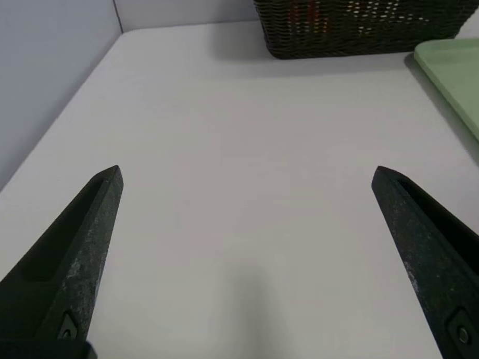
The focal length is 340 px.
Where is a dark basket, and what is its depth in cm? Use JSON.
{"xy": [312, 27], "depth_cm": 39.9}
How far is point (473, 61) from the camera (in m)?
0.38
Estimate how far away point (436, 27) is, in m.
0.40
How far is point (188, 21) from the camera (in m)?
0.58
